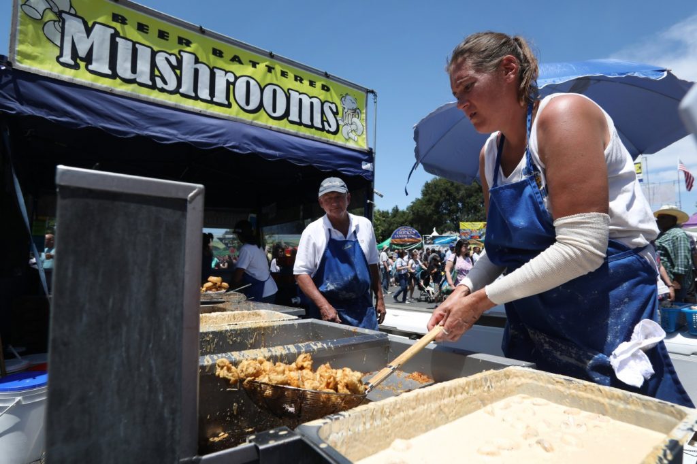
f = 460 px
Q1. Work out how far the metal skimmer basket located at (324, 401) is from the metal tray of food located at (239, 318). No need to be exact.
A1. 1.3 m.

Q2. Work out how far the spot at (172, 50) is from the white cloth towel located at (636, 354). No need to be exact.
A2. 3.1 m.

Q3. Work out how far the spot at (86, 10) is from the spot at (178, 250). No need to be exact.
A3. 2.6 m.

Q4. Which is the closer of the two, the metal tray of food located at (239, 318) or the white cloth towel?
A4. The white cloth towel.

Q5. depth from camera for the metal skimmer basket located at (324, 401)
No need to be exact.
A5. 1.0 m.

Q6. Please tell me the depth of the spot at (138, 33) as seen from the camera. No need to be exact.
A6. 2.9 m.

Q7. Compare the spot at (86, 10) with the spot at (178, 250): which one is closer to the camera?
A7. The spot at (178, 250).

